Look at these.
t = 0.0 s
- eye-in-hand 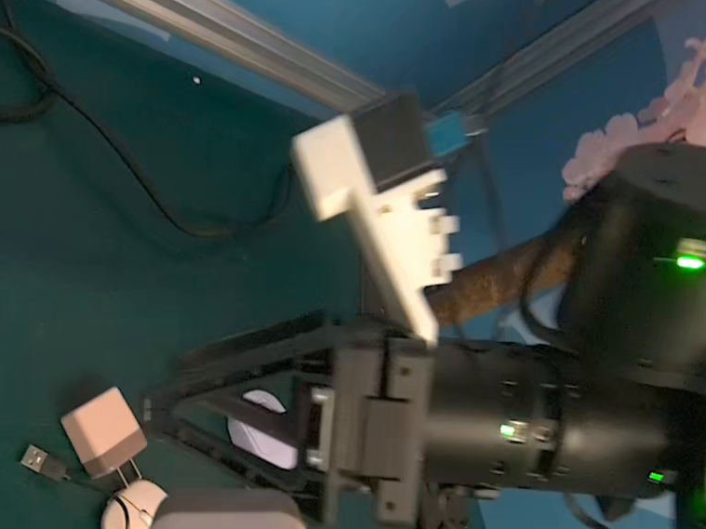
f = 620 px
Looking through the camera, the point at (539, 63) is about 84.0 centimeters away.
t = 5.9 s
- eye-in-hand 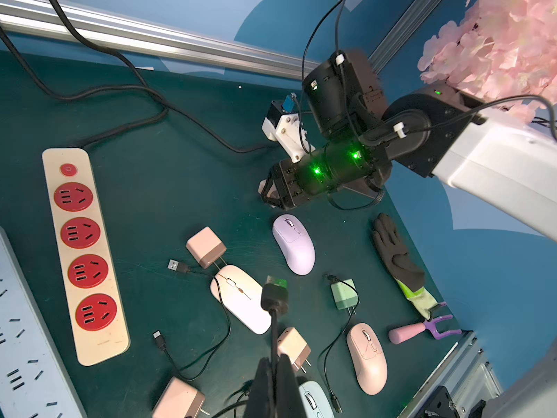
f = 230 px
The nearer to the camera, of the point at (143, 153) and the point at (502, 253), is the point at (143, 153).
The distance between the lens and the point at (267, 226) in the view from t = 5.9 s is 42.6 centimeters.
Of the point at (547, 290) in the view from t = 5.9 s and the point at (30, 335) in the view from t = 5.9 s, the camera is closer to the point at (30, 335) in the view from t = 5.9 s.
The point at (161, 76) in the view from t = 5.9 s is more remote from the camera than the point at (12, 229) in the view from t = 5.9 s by 18.4 centimeters.
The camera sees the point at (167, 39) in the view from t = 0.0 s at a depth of 58.3 centimeters.
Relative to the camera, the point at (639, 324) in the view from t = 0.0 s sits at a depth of 23.0 centimeters.
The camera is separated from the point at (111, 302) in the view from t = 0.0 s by 43.6 centimeters.
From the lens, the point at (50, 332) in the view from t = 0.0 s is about 38.5 centimeters away.
